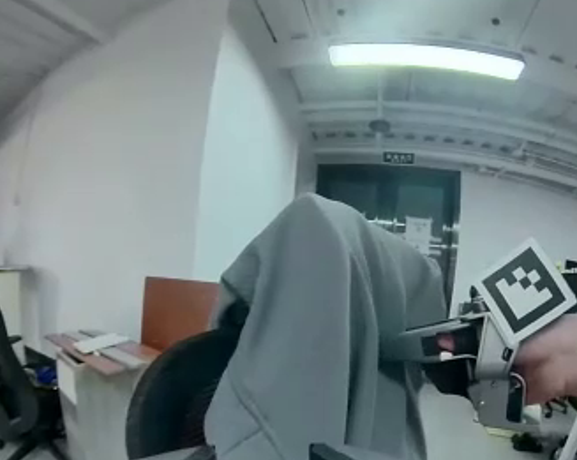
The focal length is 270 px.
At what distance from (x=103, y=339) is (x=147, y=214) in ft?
2.073

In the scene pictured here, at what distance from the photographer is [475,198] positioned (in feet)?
10.844

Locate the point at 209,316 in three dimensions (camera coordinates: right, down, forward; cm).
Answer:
(-32.4, 34.1, 101.3)

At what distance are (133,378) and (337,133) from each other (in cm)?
347.9

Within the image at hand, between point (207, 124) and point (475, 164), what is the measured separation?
3.513 meters

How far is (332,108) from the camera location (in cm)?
268.2

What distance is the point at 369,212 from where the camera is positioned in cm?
368.7

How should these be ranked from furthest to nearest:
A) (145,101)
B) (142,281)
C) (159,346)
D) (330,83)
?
1. (330,83)
2. (145,101)
3. (142,281)
4. (159,346)

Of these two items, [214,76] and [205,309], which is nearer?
[205,309]

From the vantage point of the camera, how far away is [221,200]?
53.50 inches

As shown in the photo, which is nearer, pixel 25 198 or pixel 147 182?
pixel 147 182

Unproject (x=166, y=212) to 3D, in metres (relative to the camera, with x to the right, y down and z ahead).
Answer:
(-0.562, -0.103, 1.209)

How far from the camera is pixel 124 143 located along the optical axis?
1.389 m

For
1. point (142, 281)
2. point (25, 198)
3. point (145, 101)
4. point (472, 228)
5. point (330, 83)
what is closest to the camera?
point (142, 281)

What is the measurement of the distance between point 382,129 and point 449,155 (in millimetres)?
1115

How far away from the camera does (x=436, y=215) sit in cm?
343.7

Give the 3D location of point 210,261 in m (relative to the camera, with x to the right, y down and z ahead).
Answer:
(-0.368, 0.141, 1.240)

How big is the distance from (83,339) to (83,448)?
469mm

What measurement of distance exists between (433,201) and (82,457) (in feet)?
13.655

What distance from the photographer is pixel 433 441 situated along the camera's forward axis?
1475 millimetres

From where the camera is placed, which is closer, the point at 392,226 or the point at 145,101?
the point at 145,101

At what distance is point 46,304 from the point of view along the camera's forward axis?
55.74 inches

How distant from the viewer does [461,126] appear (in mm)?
2553
